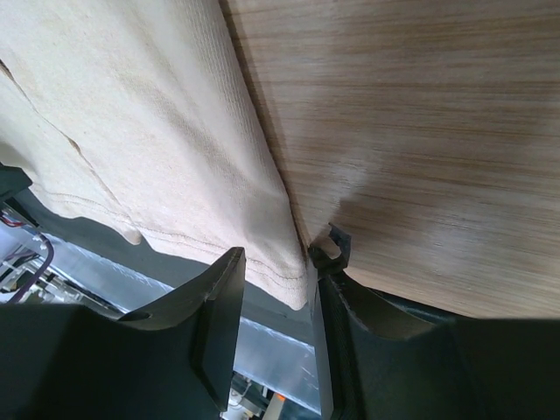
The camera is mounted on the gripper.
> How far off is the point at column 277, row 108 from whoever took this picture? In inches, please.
The camera is separated from the point at column 277, row 108 by 3.7 inches.
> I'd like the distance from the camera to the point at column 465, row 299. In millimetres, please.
The point at column 465, row 299 lies at roughly 125 millimetres from the camera.
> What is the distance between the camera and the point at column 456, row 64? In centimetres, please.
The point at column 456, row 64 has a depth from the camera of 6.4 centimetres.
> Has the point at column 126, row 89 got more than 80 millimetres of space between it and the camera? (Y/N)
Y.
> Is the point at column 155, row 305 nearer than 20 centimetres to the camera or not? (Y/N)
Y.
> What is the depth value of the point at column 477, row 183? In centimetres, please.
From the lens, the point at column 477, row 183 is about 8.3 centimetres away.
